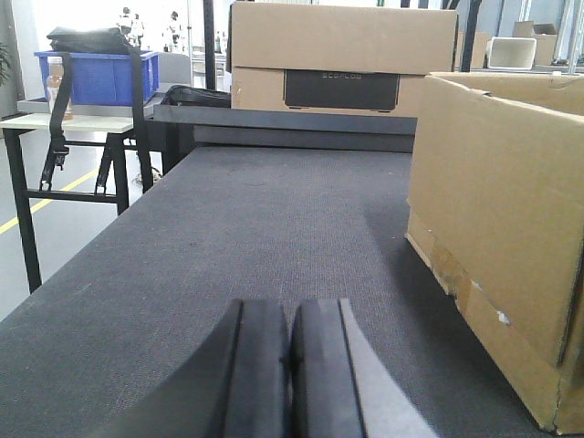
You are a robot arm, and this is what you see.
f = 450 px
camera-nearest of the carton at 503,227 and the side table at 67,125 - The carton
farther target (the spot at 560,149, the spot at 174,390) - The spot at 560,149
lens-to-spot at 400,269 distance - 48 cm
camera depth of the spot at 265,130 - 100 cm
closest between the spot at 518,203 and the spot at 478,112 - The spot at 518,203
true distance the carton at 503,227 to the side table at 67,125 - 134 cm
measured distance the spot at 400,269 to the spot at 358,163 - 43 cm
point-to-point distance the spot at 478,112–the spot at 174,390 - 35 cm
